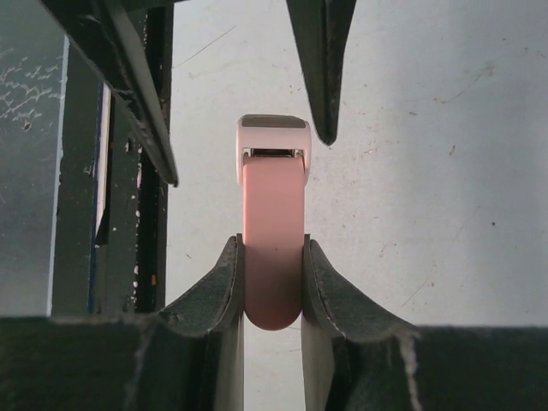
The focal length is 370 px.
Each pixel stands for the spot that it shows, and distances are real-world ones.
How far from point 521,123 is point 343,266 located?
0.147 meters

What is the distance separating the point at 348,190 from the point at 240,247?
15.8cm

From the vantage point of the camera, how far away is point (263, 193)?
0.431 feet

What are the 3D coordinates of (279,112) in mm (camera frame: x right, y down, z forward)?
(5, -76, 302)

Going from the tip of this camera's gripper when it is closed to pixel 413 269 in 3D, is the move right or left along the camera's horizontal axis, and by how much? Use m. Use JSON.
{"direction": "right", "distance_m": 0.092}

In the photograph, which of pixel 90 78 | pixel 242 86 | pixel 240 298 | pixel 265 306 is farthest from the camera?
pixel 90 78

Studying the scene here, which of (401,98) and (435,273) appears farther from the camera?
(401,98)

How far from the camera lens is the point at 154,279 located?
34.8 cm

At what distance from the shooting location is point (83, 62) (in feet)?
1.362

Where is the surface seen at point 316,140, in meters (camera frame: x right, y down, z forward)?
(0.033, -0.050, 0.285)

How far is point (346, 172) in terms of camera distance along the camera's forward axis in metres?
0.272

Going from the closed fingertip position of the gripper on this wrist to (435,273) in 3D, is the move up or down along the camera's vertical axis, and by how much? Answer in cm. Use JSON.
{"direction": "down", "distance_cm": 2.7}

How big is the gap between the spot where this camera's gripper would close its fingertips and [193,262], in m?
0.192

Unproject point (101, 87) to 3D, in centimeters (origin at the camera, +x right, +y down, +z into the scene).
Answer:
(-18.6, -12.7, 39.9)

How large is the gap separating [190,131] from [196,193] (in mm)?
60

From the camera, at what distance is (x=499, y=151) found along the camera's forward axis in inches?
9.01

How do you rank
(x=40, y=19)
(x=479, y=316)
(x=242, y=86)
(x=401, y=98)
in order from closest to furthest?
(x=479, y=316) < (x=401, y=98) < (x=242, y=86) < (x=40, y=19)

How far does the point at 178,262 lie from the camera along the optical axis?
33.2 cm

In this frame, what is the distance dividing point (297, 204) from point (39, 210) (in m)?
0.400

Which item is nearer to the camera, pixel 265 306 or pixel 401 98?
pixel 265 306

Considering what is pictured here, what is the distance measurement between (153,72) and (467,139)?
30.3 centimetres

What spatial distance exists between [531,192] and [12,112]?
1.831ft

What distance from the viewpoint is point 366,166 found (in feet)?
0.871

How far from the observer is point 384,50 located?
0.269 m

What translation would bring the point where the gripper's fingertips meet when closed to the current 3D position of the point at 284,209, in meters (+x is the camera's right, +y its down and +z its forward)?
(0.003, -0.016, -0.018)

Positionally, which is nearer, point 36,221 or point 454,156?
point 454,156

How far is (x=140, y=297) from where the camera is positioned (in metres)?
0.348
